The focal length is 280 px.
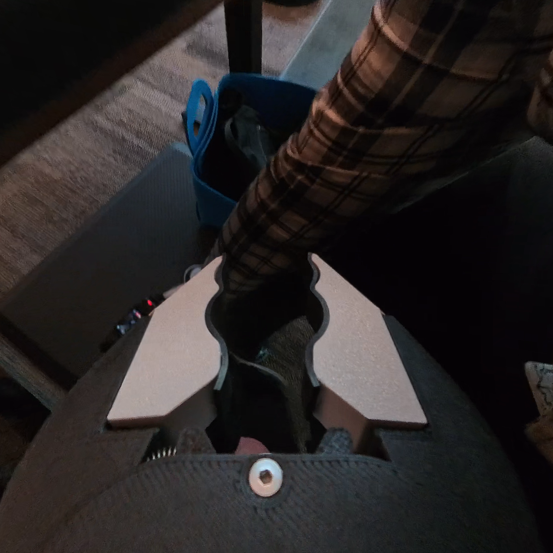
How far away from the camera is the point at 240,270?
1.057ft

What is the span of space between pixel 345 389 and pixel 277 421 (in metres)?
0.55

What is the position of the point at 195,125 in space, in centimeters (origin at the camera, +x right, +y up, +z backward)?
(-30.8, 56.0, -104.8)

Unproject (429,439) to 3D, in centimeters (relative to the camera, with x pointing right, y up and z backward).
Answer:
(3.2, -3.5, -5.8)

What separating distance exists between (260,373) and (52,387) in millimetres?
543

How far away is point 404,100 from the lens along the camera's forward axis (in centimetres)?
17.7

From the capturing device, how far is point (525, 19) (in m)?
0.14

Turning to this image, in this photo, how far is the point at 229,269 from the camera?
13.01 inches

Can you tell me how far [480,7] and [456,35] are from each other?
0.039 feet

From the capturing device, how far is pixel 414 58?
16.5cm

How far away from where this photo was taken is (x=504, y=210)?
0.745 feet

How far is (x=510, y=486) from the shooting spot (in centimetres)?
5.1

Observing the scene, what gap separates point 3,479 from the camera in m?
0.60

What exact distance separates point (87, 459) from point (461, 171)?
27.3 centimetres

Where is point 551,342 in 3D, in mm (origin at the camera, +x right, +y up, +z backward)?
(176, -44, -181)

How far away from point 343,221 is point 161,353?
0.20 m

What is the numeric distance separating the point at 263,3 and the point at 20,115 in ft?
6.08

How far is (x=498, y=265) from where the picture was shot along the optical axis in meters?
0.21
